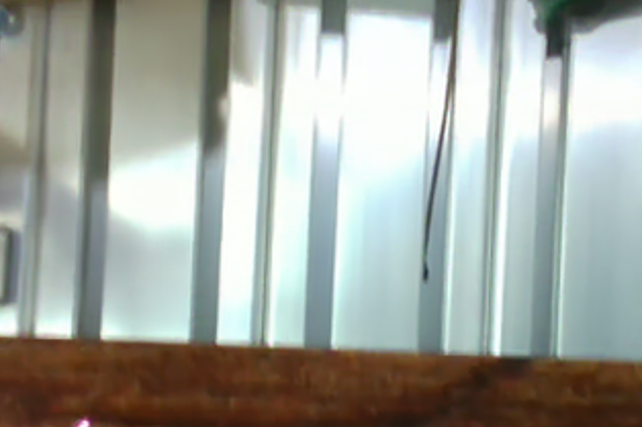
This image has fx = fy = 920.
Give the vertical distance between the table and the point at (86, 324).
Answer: 0.0 centimetres
